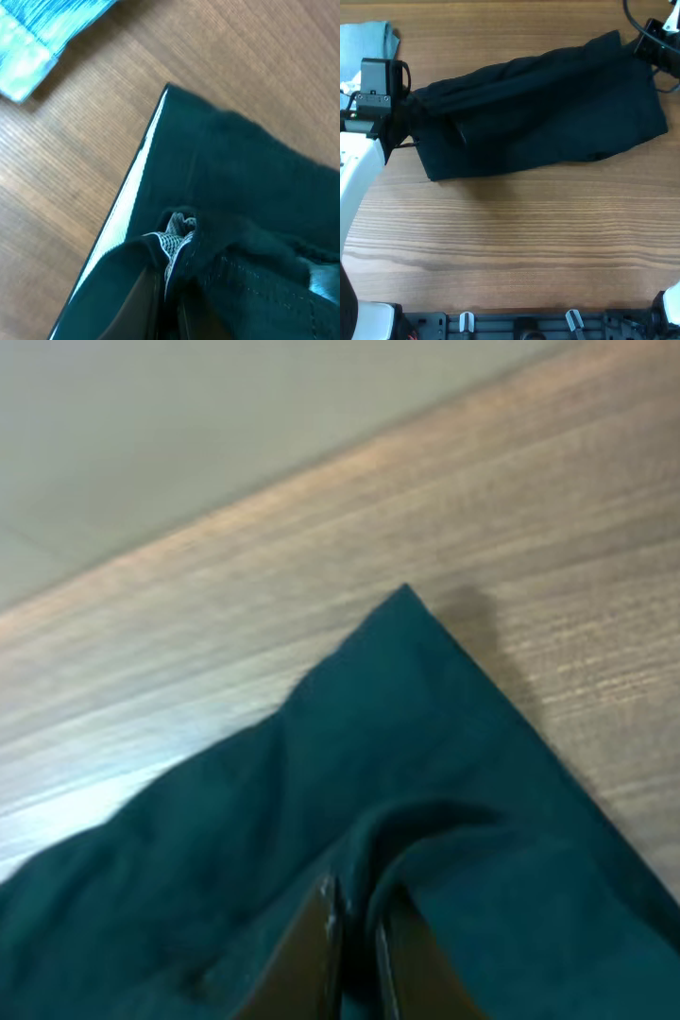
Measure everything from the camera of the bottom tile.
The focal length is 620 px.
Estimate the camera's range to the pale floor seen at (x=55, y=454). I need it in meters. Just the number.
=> 0.307
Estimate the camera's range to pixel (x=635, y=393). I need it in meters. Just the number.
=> 0.279
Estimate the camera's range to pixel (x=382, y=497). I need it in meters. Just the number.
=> 0.321
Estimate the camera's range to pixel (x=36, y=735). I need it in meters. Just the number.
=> 0.377
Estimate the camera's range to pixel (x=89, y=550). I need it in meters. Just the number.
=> 0.379
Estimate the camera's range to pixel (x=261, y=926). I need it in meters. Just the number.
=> 0.285
